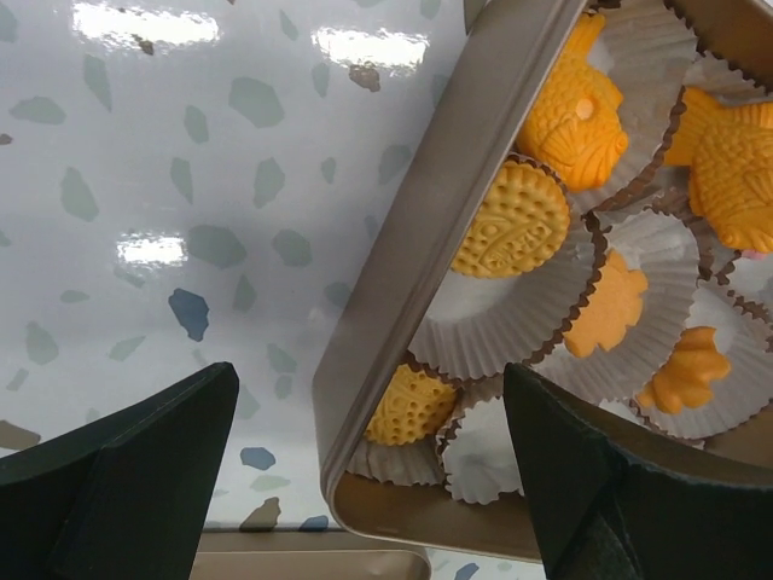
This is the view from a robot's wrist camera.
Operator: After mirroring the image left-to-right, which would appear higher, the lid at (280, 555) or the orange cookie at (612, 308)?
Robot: The orange cookie.
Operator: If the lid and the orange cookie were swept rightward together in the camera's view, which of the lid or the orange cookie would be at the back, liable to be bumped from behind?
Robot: The lid.
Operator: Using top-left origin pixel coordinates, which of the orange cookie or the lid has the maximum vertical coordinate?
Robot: The lid.
